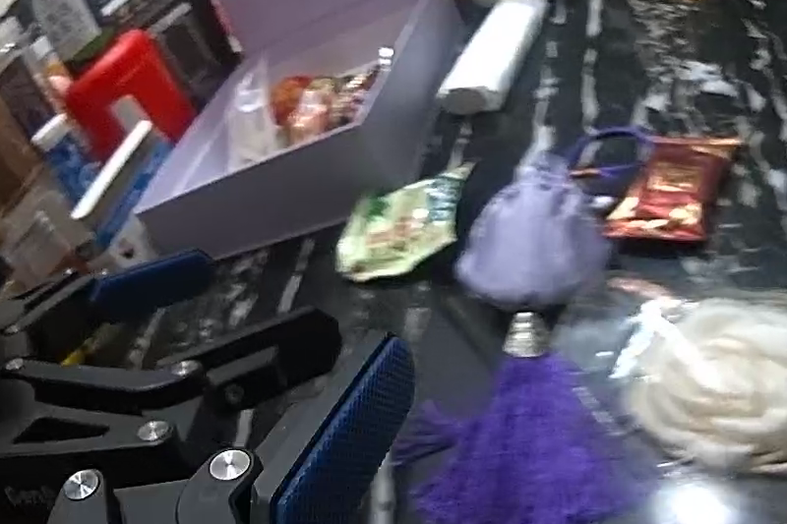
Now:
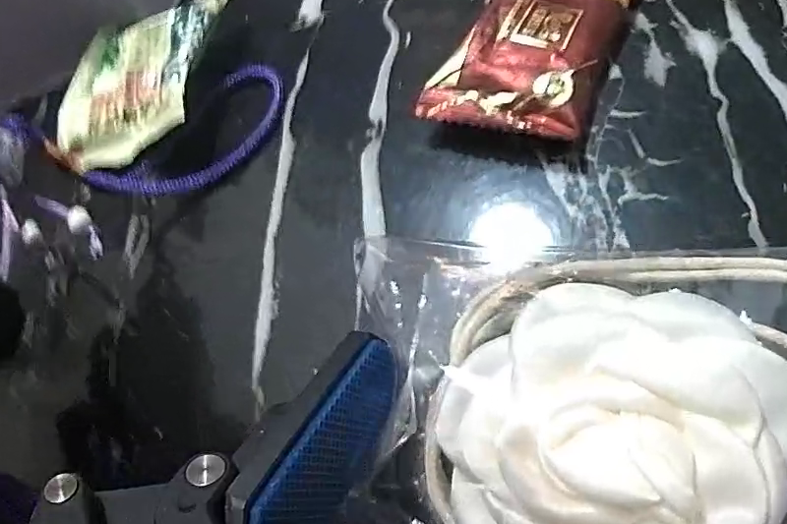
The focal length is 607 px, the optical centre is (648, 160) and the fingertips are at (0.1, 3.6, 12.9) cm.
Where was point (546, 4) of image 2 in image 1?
[678, 165]
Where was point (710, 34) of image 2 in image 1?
[781, 171]
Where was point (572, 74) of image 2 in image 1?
[698, 205]
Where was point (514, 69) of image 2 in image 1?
[662, 205]
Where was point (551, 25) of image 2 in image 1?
[682, 177]
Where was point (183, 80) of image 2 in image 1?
[448, 221]
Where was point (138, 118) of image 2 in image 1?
[410, 246]
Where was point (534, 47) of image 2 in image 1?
[673, 192]
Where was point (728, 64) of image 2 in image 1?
out of view
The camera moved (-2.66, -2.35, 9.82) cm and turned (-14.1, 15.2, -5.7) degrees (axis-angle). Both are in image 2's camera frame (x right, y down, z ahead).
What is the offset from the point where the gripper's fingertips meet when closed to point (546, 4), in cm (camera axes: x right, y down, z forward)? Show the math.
In image 1: (678, 165)
Lens distortion: too large to triangulate
Depth by eye: about 15.8 cm
Right of the camera: about -2.8 cm
Down from the camera: about -4.2 cm
From the fingertips = (right, down, depth) - fingertips = (-2.8, -4.2, 15.8) - (0.1, 3.6, 12.9) = (-2.9, -7.8, 2.9) cm
Would the fingertips close on that exact spot? no
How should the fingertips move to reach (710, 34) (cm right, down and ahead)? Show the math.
In image 1: (781, 171)
Lens distortion: small
Corrected for the turn = (781, 171) rotated by (14.1, -15.2, 5.7) degrees = (624, 25)
Shift in x = 624 - 710 = -86 px
Pixels from centre = 624 - 648 = -24 px
Depth = (focal length * move right - pixels from centre * move ahead) / shift = (607 * (-2.66) - (-24) * 9.82) / (-86) = (-1614.62 - (-235.68)) / (-86) = -1378.94 / (-86) = 16.0 cm
Right of the camera = (x - centre x) * depth / focal length = (710 - 648) * 16.0 / 607 = 1.6 cm
Down from the camera = (y - centre y) * depth / focal length = (34 - 160) * 16.0 / 607 = -3.3 cm
From the fingertips = (right, down, depth) - fingertips = (1.6, -3.3, 16.0) - (0.1, 3.6, 12.9) = (1.5, -6.9, 3.1) cm
Would the fingertips close on that exact spot? no
